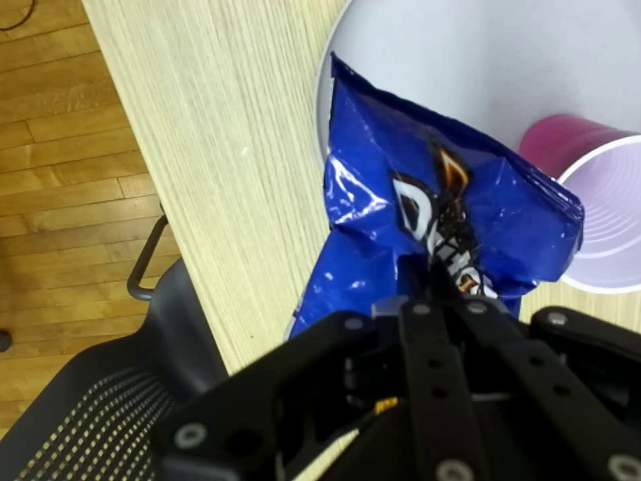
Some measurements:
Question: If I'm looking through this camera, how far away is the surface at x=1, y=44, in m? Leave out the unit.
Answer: 1.121

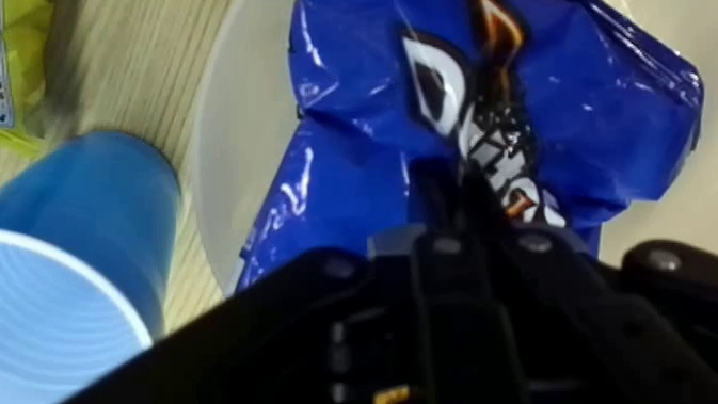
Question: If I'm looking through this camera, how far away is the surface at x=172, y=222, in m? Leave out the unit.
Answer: 0.295

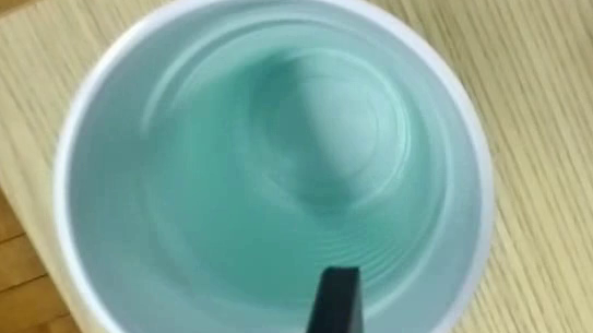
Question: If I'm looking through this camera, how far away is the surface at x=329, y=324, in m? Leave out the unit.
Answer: 0.133

